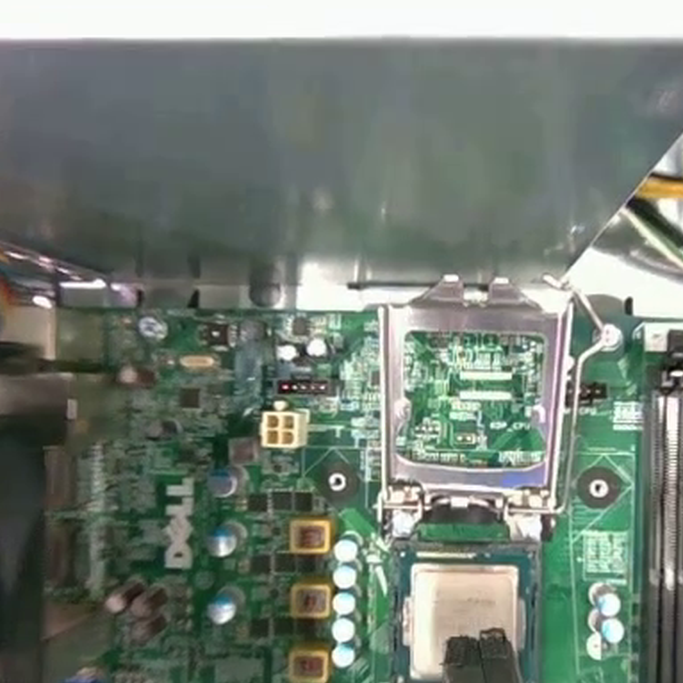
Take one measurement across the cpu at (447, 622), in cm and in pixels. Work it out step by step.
Actual size ≈ 3.2 cm
Endpoints: (407, 622), (519, 622)
Size in the image = 519 − 407 = 112 px
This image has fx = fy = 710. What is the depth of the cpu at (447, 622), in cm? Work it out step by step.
Depth = focal length × actual size ÷ size in the image = 710 × 3.2 ÷ 112 = 20.3 cm
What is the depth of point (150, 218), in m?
0.14
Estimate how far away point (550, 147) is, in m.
0.09
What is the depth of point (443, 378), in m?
0.20
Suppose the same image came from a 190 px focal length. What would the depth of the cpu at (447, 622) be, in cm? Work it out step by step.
Depth = focal length × actual size ÷ size in the image = 190 × 3.2 ÷ 112 = 5.4 cm
